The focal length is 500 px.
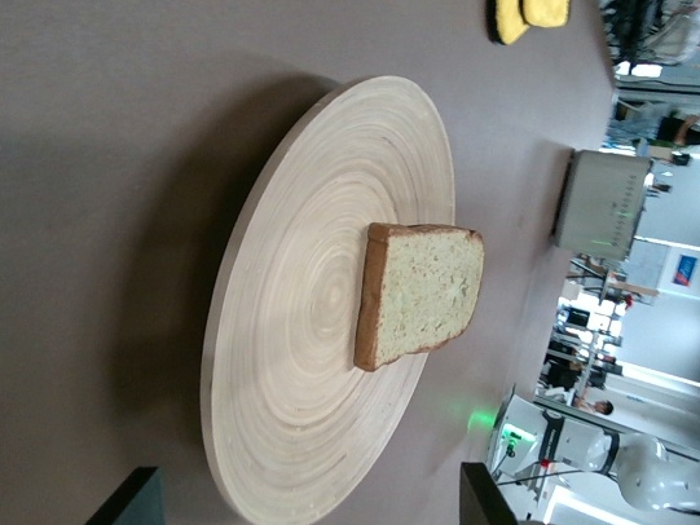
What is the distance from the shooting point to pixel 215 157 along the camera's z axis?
0.25 metres

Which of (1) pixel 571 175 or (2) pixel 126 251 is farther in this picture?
(1) pixel 571 175

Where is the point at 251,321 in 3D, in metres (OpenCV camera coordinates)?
(-0.052, 0.031, 0.265)

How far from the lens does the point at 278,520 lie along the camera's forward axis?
0.979 feet

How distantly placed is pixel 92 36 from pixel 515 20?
490 mm

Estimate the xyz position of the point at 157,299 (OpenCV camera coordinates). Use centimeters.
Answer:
(-9.2, 1.8, 23.6)

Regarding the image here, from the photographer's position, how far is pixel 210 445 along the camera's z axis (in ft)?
0.73

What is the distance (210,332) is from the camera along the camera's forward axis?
21.0 centimetres

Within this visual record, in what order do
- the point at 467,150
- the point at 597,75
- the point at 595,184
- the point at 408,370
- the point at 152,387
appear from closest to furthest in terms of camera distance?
the point at 152,387 → the point at 408,370 → the point at 467,150 → the point at 595,184 → the point at 597,75

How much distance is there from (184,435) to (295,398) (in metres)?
0.08

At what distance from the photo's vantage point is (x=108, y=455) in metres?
0.23

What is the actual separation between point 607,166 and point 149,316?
1.20 metres

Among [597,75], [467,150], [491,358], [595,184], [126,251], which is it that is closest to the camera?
[126,251]

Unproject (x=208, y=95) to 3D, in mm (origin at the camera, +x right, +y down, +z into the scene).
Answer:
(-66, -78, 236)

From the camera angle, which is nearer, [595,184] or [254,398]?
[254,398]

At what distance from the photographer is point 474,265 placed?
46.0 cm

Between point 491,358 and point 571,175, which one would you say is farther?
point 571,175

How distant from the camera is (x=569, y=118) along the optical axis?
3.650 feet

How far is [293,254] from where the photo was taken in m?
0.30

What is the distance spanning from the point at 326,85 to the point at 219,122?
0.10m

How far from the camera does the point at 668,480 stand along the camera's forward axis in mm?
1098

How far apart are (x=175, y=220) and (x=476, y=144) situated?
44.0 centimetres

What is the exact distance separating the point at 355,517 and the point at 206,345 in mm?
409
